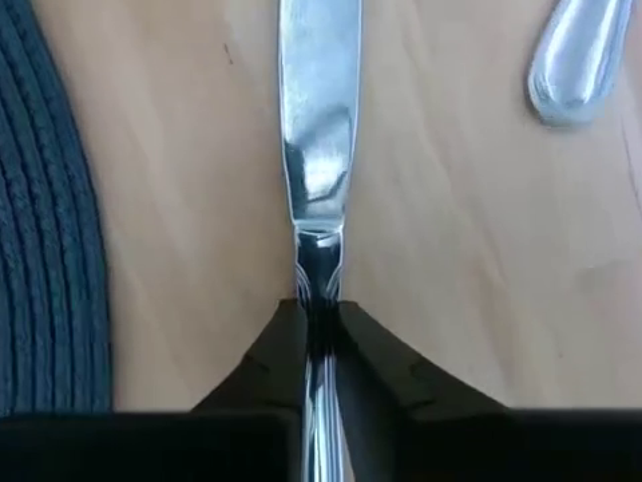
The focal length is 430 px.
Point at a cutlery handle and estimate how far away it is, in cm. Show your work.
Pixel: (581, 48)
Edges: (538, 47), (618, 69)
Size in the image = √((618 - 538)² + (69 - 47)²) = 83 px
Real size ≈ 2.1 cm
Distance = focal length × real size / size in the image = 430 × 2.1 / 83 = 10.9 cm
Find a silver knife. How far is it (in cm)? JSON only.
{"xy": [318, 22], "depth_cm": 10.0}
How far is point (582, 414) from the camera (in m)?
0.034
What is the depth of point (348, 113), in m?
0.103
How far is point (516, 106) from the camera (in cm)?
10.5
